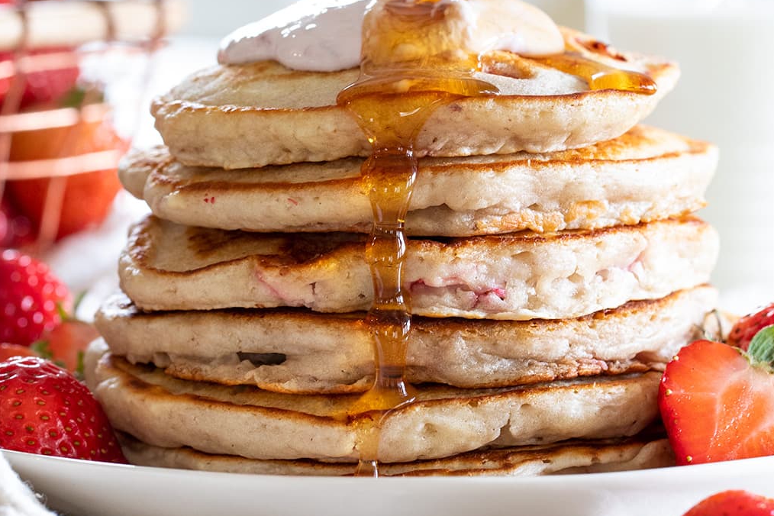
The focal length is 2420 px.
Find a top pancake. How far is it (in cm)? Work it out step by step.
Position in the image: (453, 127)
Edge pixels: (156, 124), (672, 86)
Size in the image = √((672 − 156)² + (124 − 86)²) = 517 px
Actual size ≈ 9.6 cm
Distance = focal length × actual size ÷ size in the image = 2420 × 9.6 ÷ 517 = 44.9 cm
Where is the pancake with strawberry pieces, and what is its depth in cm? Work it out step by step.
Position in the image: (431, 346)
Edge pixels: (113, 346), (701, 330)
Size in the image = √((701 − 113)² + (346 − 330)²) = 588 px
Actual size ≈ 10.8 cm
Distance = focal length × actual size ÷ size in the image = 2420 × 10.8 ÷ 588 = 44.4 cm
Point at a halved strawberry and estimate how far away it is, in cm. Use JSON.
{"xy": [743, 400], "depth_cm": 43.9}
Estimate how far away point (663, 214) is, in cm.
47.0
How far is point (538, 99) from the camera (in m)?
0.440
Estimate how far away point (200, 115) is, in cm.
45.8
